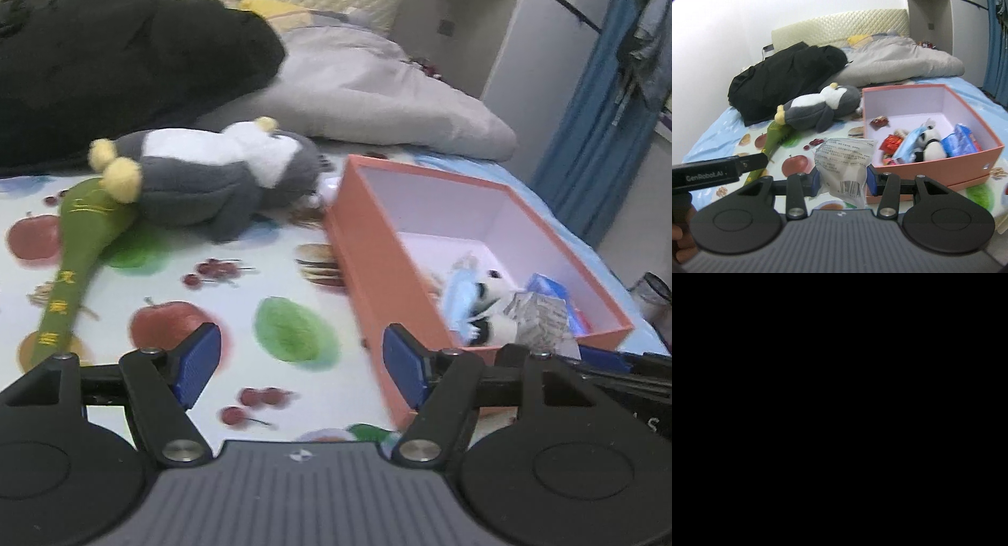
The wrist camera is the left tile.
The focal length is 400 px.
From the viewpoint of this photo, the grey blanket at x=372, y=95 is 790mm away.
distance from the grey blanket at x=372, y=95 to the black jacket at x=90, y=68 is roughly 562mm
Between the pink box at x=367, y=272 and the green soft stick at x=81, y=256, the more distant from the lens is the pink box.
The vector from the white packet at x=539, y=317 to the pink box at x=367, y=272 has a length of 273mm.
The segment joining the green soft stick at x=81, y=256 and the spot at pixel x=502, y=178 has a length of 1021mm.
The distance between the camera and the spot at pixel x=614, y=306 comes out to 427mm.
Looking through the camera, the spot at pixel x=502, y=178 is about 1027mm away.
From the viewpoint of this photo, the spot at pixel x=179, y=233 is 477mm away.
